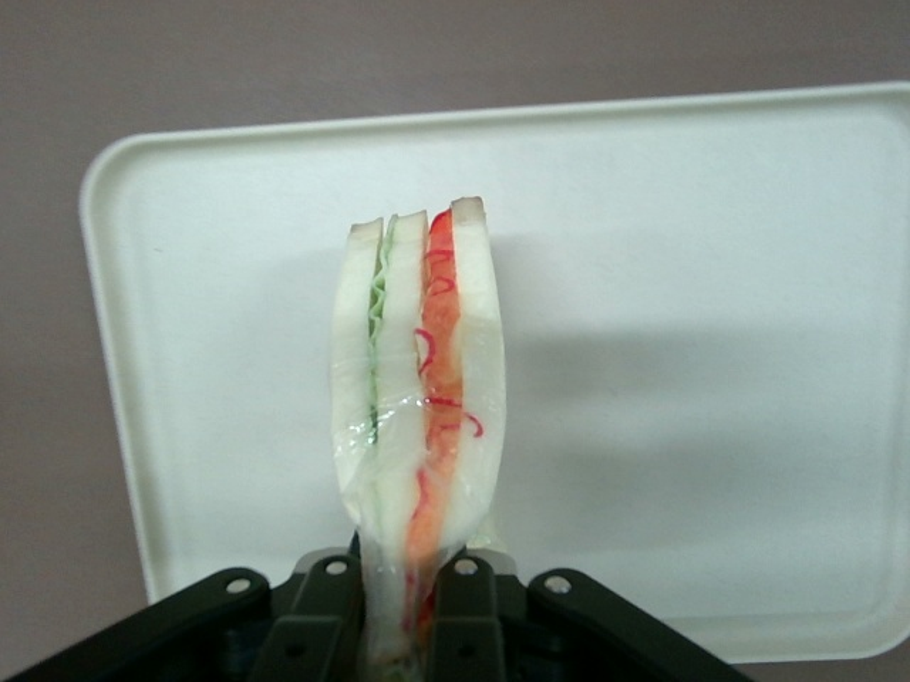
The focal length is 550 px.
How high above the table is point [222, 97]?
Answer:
0.00 meters
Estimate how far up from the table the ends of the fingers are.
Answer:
0.10 meters
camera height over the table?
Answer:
0.25 meters
